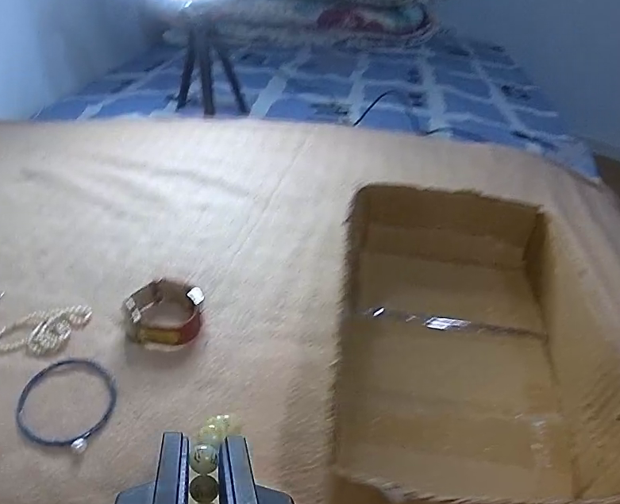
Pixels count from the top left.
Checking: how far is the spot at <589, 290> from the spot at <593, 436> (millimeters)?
101 millimeters

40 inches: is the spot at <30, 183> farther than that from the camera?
no

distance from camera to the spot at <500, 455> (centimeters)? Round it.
26 centimeters

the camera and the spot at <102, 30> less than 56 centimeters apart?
no

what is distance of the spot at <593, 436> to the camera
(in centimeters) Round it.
25 centimeters

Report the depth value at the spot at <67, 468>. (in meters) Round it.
0.24 meters

